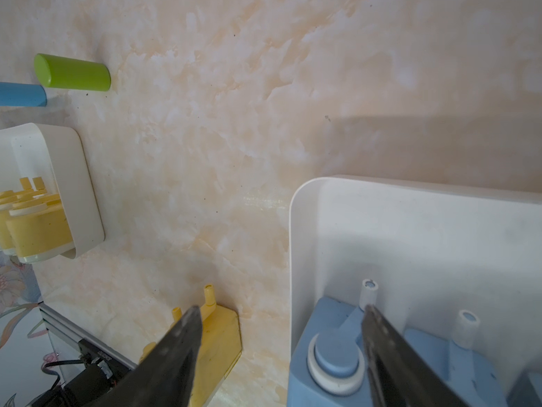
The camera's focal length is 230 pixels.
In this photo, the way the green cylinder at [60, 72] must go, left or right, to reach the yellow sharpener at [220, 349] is right.
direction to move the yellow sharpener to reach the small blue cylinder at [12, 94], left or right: left
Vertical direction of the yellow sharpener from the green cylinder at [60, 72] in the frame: down
